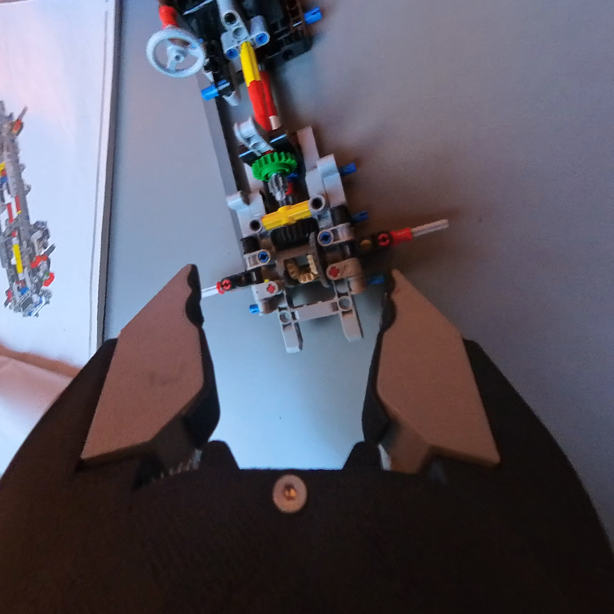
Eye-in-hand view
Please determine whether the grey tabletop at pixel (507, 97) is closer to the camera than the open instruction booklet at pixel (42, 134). Yes
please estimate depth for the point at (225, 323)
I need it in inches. The depth is 7 inches.
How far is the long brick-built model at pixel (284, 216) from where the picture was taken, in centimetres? Depth: 14 centimetres.
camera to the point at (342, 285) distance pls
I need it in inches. Maybe 6 inches.
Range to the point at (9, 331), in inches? The camera is 9 inches from the point at (9, 331).
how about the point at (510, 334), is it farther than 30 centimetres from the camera No
